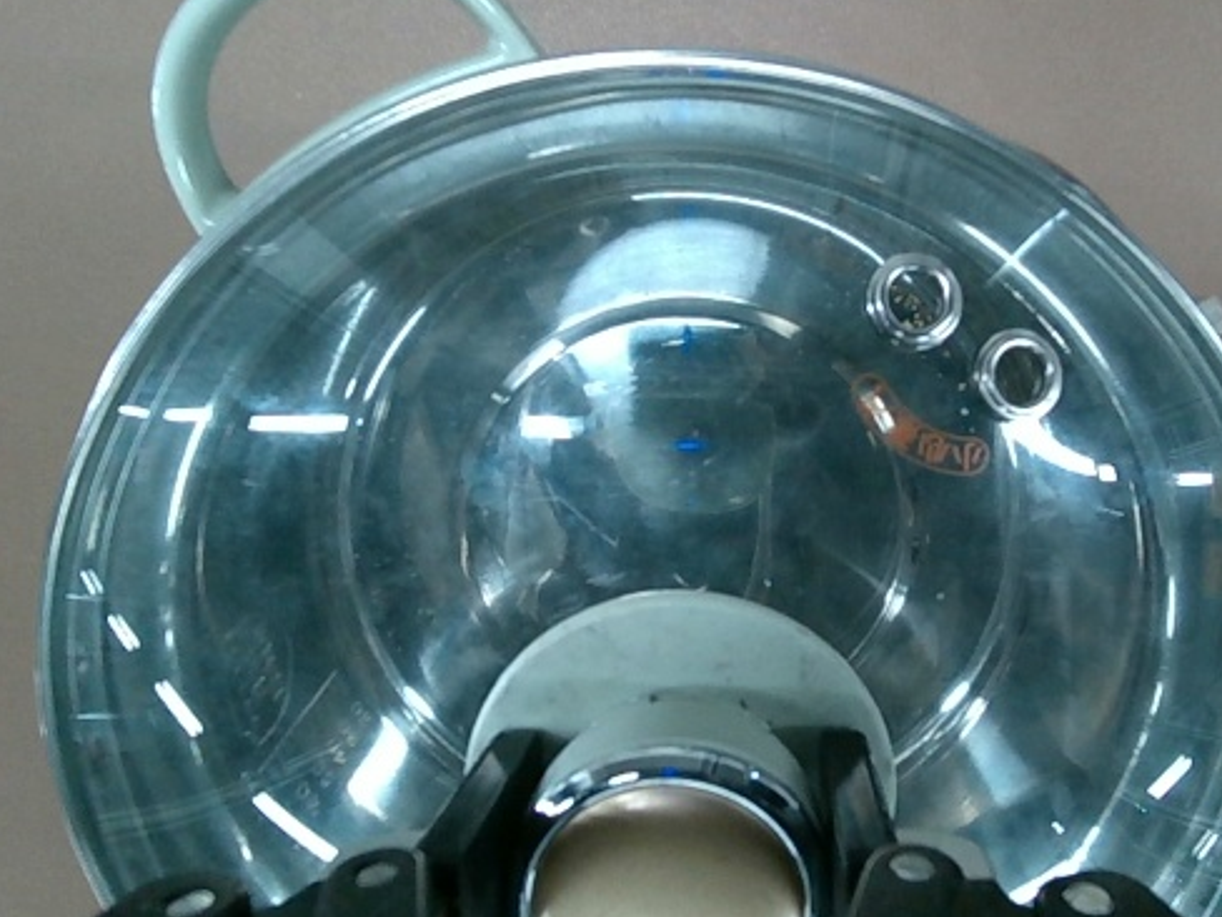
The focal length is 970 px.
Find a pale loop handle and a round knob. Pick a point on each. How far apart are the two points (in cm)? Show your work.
Pale loop handle: at (304, 31), depth ≈ 28.6 cm
Round knob: at (667, 883), depth ≈ 13.1 cm
Difference across the image ≈ 21.4 cm
Depth difference = 28.6 − 13.1 = 15.5 cm
Total distance = √(difference across the image² + depth difference²) = √(21.4² + 15.5²) = 26.4 cm
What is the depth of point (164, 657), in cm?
19.7
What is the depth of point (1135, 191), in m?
0.307
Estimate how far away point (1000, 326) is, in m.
0.200
